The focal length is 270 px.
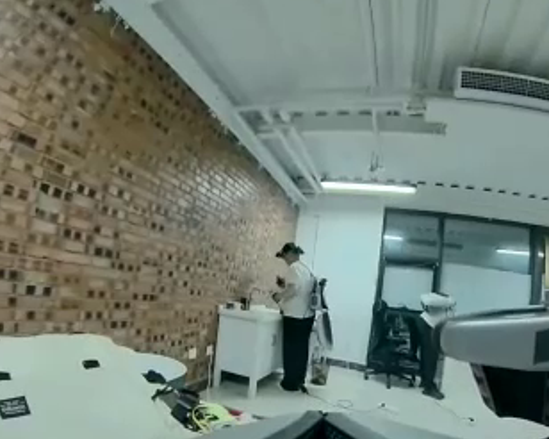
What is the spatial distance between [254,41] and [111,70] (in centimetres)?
110.7

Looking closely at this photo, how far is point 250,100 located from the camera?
2.71 meters

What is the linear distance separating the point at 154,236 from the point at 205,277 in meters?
0.69

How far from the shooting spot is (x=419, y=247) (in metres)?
3.79

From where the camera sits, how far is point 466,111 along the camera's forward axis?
177.5 centimetres

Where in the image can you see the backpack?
(38,400)

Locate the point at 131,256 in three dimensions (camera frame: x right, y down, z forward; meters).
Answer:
(-0.929, 0.205, 1.672)

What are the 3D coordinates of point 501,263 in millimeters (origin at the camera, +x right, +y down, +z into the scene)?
(3467, 522, 3240)

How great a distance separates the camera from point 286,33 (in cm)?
194.6

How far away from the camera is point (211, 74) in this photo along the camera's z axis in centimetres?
247.5

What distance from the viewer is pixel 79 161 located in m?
1.35

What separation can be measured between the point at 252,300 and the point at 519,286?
4003 millimetres

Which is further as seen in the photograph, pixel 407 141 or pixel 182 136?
pixel 407 141

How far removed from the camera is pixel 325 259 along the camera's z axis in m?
4.09

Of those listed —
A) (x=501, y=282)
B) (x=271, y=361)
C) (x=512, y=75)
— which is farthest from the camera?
(x=501, y=282)

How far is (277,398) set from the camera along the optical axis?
7.136ft

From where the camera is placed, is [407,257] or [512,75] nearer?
[512,75]

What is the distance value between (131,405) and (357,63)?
2.48 m
